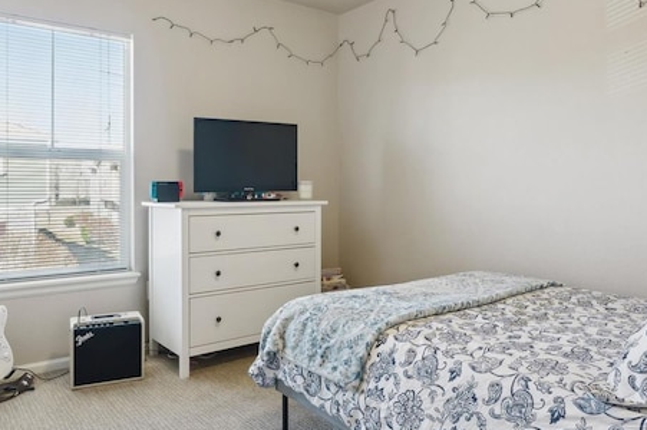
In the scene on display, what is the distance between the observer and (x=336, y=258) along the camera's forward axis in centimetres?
433

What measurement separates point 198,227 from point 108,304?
2.72 feet

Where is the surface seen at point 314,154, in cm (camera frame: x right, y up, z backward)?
(-8, 49, -418)

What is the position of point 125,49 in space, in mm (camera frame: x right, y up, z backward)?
(-1271, 1064, -3185)

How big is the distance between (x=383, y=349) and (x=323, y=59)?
2957 millimetres

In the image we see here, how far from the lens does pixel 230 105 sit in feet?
12.0

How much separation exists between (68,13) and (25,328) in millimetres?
1858

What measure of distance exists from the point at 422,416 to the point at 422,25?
281 centimetres

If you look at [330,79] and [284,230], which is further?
[330,79]

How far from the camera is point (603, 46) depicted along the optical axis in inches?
109

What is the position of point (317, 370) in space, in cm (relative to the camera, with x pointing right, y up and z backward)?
(-3, -57, -193)

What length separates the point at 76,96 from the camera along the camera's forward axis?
3.01 metres

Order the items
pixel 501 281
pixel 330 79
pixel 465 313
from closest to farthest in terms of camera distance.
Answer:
pixel 465 313
pixel 501 281
pixel 330 79

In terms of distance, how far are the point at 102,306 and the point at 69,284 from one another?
26 cm

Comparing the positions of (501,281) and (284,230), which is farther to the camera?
(284,230)

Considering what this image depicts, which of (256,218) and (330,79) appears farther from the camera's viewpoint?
(330,79)

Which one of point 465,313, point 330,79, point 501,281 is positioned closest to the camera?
point 465,313

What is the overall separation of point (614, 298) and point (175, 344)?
7.26ft

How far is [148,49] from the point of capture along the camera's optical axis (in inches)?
127

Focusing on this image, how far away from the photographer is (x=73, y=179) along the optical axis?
3.04 meters

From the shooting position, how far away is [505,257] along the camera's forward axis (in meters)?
3.23

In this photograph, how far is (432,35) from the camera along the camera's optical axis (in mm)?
3559

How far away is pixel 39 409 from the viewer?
7.93ft
